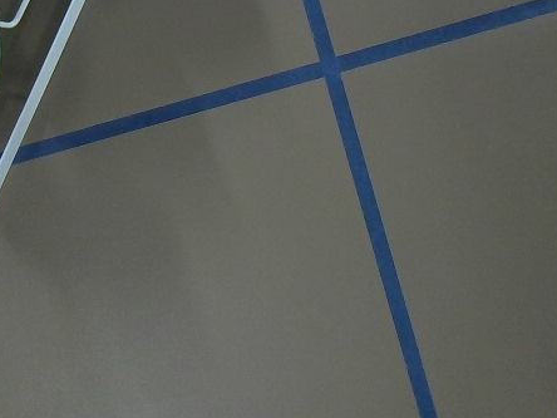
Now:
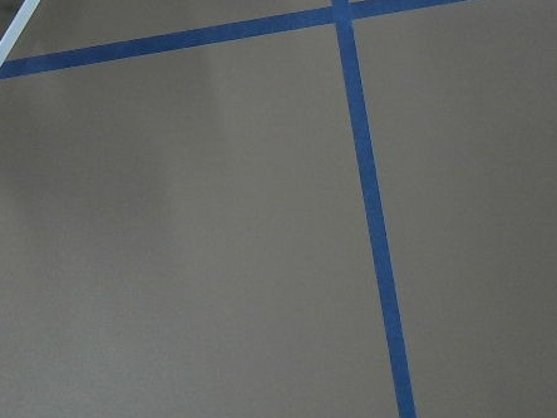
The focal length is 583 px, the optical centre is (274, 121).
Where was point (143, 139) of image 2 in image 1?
[155, 206]
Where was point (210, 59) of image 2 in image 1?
[209, 124]
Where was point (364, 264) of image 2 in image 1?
[377, 306]
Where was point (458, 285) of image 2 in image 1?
[472, 318]
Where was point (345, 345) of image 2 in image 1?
[368, 386]
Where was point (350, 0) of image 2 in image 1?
[337, 54]
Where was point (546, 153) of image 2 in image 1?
[545, 182]
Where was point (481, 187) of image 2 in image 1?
[484, 221]
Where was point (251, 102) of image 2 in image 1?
[252, 161]
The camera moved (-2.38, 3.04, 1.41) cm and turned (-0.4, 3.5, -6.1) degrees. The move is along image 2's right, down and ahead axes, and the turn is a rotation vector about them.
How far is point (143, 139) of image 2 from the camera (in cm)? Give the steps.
Same point in image 1: (155, 206)
Lens distortion: small
With the camera's turn undone = (155, 206) rotated by (0.4, -3.5, 6.1) degrees = (109, 188)
Disparity in y = 188 - 139 = 49 px
Pixels from centre = 188 - 121 = 67 px
Depth = (focal length * move down - pixels from centre * move ahead) / disparity = (583 * 3.04 - 67 * 1.41) / 49 = (1772.32 - 94.47) / 49 = 1677.85 / 49 = 34.2 cm
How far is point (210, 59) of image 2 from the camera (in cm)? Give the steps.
Same point in image 1: (209, 124)
Lens distortion: small
With the camera's turn undone = (209, 124) rotated by (0.4, -3.5, 6.1) degrees = (173, 111)
Disparity in y = 111 - 59 = 52 px
Pixels from centre = 111 - 121 = -10 px
Depth = (focal length * move down - pixels from centre * move ahead) / disparity = (583 * 3.04 - (-10) * 1.41) / 52 = (1772.32 - (-14.1)) / 52 = 1786.42 / 52 = 34.4 cm
